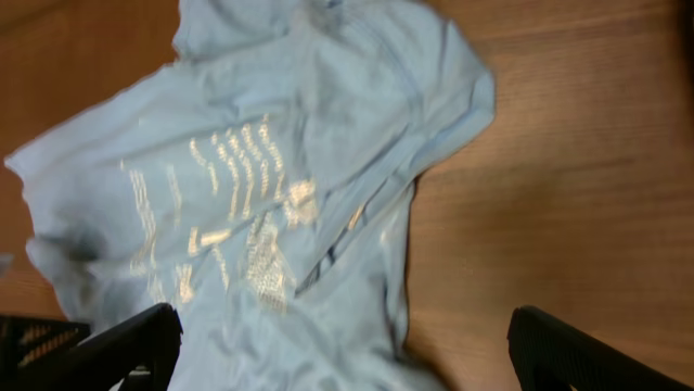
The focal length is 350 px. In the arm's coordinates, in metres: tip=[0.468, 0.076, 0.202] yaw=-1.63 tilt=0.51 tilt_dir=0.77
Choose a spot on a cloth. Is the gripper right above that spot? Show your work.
Cloth: pixel (218, 189)
Where the gripper would land: (443, 216)
Offset right in the picture ~ -0.238 m
Offset up in the picture ~ 0.012 m
Picture right, in the arm's axes = (cos(yaw), sin(yaw)) = (cos(-1.63), sin(-1.63)) = (-0.059, -0.998)
Picture up, in the arm's axes = (-sin(yaw), cos(yaw)) = (0.998, -0.059)
Move = offset right * picture right + offset up * picture up = -0.238 * (-0.059, -0.998) + 0.012 * (0.998, -0.059) = (0.026, 0.237) m
Goal = tip + move = (0.468, 0.076) + (0.026, 0.237) = (0.494, 0.313) m
Distance to move = sqrt(0.026**2 + 0.237**2) = 0.238 m
Lined up (within 0.02 m)? 0.238 >= 0.02, so no
